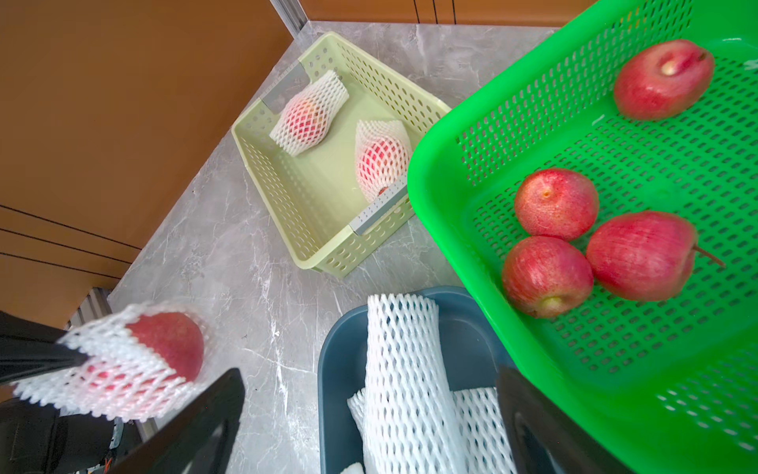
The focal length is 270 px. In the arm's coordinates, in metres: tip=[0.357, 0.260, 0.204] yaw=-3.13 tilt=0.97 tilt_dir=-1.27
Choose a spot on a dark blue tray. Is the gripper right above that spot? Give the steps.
Dark blue tray: pixel (475, 354)
Going straight down, the gripper lands at: (436, 377)
Offset right in the picture ≈ 0.026 m
Offset up in the picture ≈ 0.017 m
Picture right, in the arm's axes = (cos(yaw), sin(yaw)) = (cos(-3.13), sin(-3.13)) = (-1.000, -0.012)
Picture up, in the arm's axes = (-sin(yaw), cos(yaw)) = (0.012, -1.000)
Move = offset right × picture right + offset up × picture up = 0.026 × (-1.000, -0.012) + 0.017 × (0.012, -1.000) = (-0.026, -0.017) m
Goal = tip + move = (0.357, 0.260) + (-0.026, -0.017) = (0.331, 0.243) m
Length of the move = √((-0.026)² + (-0.017)²) = 0.031 m
Lined up (within 0.02 m)? 0.031 ≥ 0.02, so no
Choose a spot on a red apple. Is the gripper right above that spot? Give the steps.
Red apple: pixel (664, 79)
Going straight down, the gripper lands at: (436, 377)
Offset right in the picture ≈ 0.209 m
Offset up in the picture ≈ 0.210 m
Picture right, in the arm's axes = (cos(yaw), sin(yaw)) = (cos(-3.13), sin(-3.13)) = (-1.000, -0.012)
Picture up, in the arm's axes = (-sin(yaw), cos(yaw)) = (0.012, -1.000)
Move = offset right × picture right + offset up × picture up = 0.209 × (-1.000, -0.012) + 0.210 × (0.012, -1.000) = (-0.206, -0.213) m
Goal = tip + move = (0.357, 0.260) + (-0.206, -0.213) = (0.151, 0.047) m
Length of the move = √((-0.206)² + (-0.213)²) = 0.296 m
Lined up (within 0.02 m)? 0.296 ≥ 0.02, so no
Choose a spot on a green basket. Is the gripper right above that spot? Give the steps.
Green basket: pixel (648, 371)
Going straight down, the gripper lands at: (436, 377)
Offset right in the picture ≈ 0.147 m
Offset up in the picture ≈ 0.004 m
Picture right, in the arm's axes = (cos(yaw), sin(yaw)) = (cos(-3.13), sin(-3.13)) = (-1.000, -0.012)
Picture up, in the arm's axes = (-sin(yaw), cos(yaw)) = (0.012, -1.000)
Move = offset right × picture right + offset up × picture up = 0.147 × (-1.000, -0.012) + 0.004 × (0.012, -1.000) = (-0.147, -0.006) m
Goal = tip + move = (0.357, 0.260) + (-0.147, -0.006) = (0.210, 0.254) m
Length of the move = √((-0.147)² + (-0.006)²) = 0.147 m
Lined up (within 0.02 m)? 0.147 ≥ 0.02, so no
